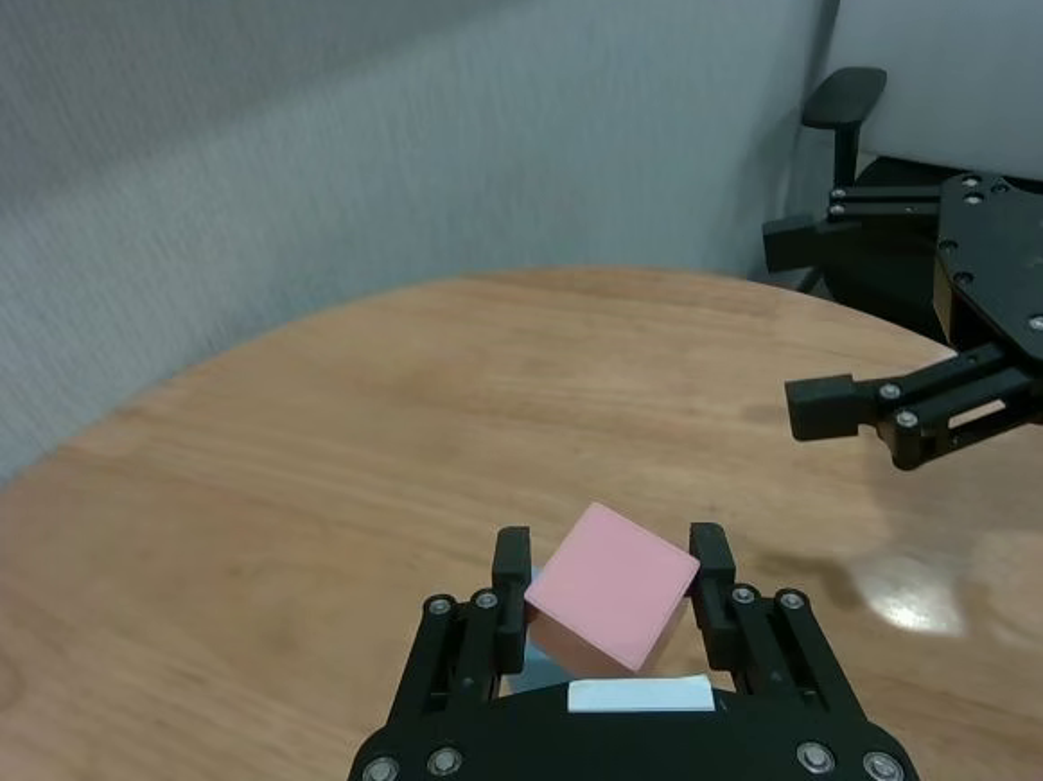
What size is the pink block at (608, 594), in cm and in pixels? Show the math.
Real size ≈ 3.6 cm
Endpoints: (566, 669), (645, 530)
Size in the image = √((645 − 566)² + (669 − 530)²) = 160 px
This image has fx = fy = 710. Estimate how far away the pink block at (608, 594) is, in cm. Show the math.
Depth = focal length × real size / size in the image = 710 × 3.6 / 160 = 16.0 cm
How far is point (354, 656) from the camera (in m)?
0.272
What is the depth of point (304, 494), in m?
0.338
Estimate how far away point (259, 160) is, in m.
0.427
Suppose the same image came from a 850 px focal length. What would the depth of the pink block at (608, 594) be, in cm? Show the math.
Depth = focal length × real size / size in the image = 850 × 3.6 / 160 = 19.1 cm
